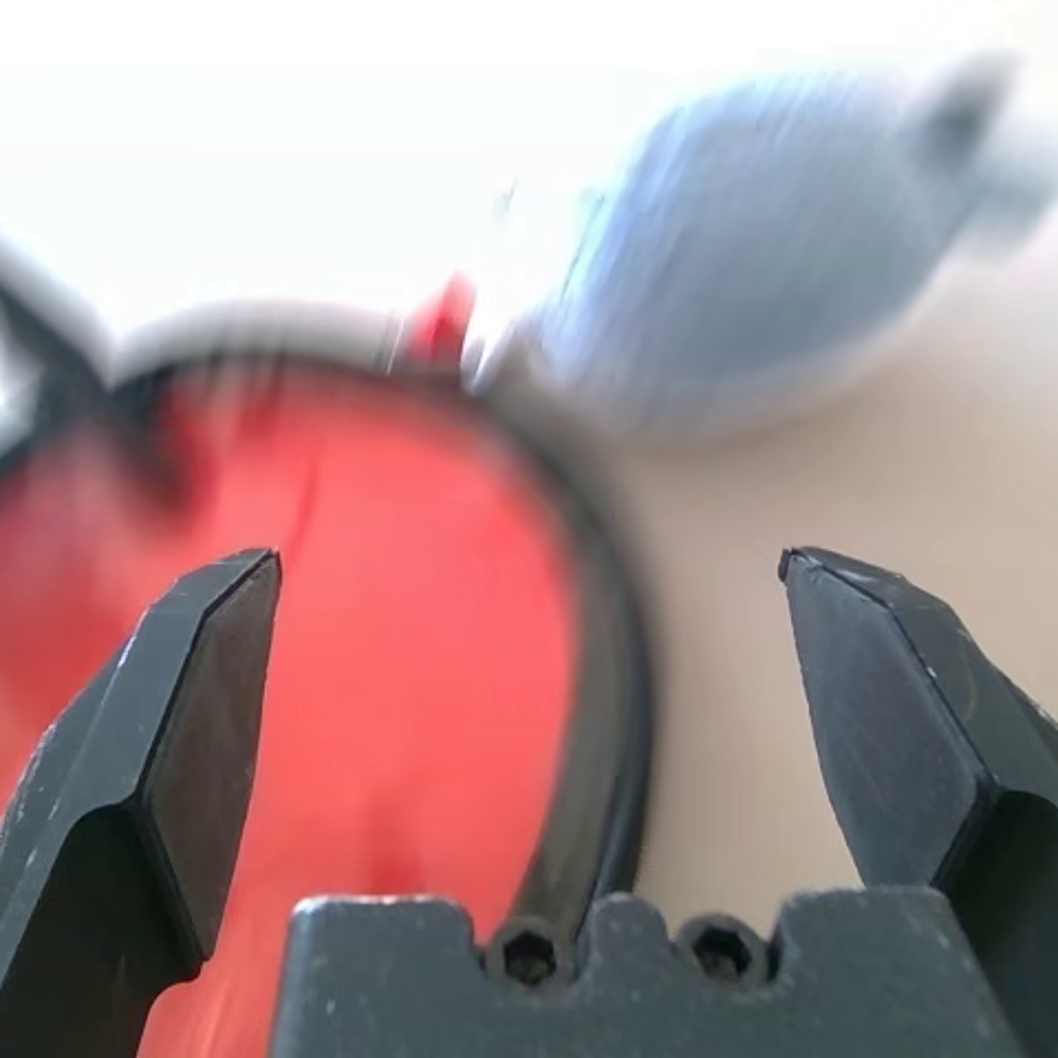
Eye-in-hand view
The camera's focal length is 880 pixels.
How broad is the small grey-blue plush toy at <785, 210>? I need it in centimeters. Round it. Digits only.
7
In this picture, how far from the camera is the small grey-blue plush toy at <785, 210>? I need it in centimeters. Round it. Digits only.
19
